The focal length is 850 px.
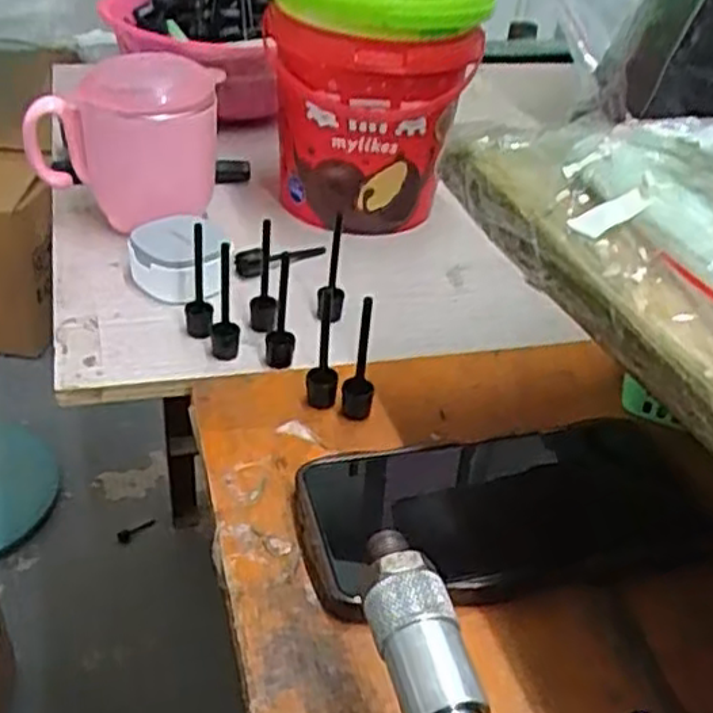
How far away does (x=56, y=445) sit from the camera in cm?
154.8

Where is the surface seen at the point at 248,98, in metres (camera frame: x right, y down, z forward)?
(-0.083, -0.199, 0.656)

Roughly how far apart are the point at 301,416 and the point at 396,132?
20.6 centimetres

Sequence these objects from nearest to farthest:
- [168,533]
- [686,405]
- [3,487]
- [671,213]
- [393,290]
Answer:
1. [686,405]
2. [671,213]
3. [393,290]
4. [3,487]
5. [168,533]

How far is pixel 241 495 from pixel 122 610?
87.7 cm

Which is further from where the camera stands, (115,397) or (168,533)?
(168,533)

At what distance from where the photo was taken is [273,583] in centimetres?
32.2

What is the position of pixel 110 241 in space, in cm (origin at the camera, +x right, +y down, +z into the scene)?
(-15.4, -7.2, 52.8)

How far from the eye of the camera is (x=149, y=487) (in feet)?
4.39

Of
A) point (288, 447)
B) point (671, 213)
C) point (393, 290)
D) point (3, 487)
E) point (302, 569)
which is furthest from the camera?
point (3, 487)

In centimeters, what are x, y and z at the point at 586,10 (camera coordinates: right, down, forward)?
(19.4, -29.3, 73.0)

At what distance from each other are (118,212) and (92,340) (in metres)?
0.18

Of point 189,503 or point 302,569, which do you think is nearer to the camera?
point 302,569

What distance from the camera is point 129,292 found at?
19.03 inches

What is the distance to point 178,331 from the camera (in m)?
0.45

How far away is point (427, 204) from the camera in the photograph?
22.37 inches

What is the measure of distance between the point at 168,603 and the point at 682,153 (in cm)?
100.4

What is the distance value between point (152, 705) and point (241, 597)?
0.81 m

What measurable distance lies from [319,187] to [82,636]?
80.7 centimetres

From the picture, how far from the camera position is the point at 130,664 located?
42.09 inches

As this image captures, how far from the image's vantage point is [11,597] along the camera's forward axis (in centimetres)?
114.0

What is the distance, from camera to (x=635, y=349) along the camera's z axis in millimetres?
247

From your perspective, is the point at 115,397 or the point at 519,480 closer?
the point at 115,397
